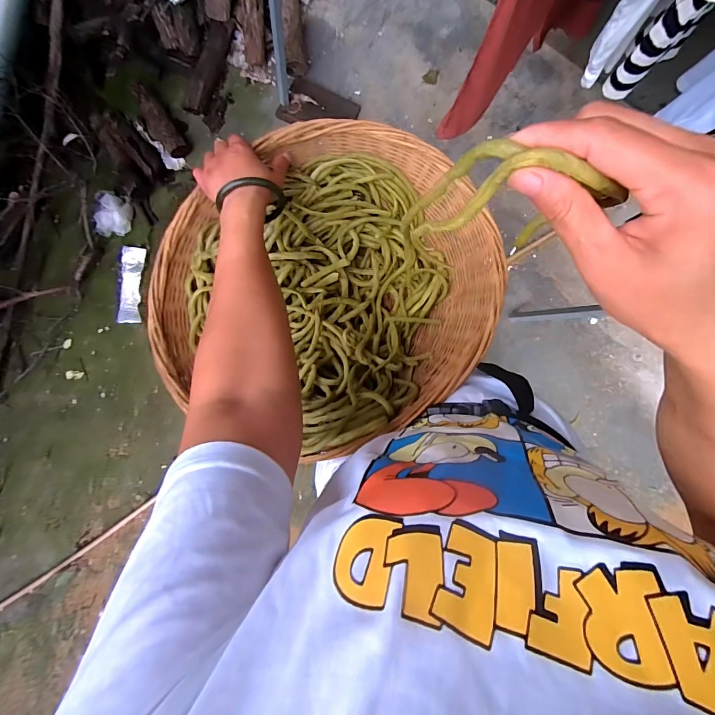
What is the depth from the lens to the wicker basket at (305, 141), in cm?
48.7
